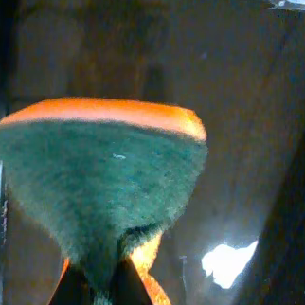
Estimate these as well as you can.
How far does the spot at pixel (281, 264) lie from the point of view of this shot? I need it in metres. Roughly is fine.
around 0.21 m
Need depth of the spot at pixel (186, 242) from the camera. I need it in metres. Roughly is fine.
around 0.20 m
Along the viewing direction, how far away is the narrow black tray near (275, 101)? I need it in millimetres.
around 173 mm
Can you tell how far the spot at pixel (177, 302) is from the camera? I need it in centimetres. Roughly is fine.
around 22 cm
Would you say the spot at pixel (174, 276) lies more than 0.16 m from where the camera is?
yes
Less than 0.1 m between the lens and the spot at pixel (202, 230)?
no
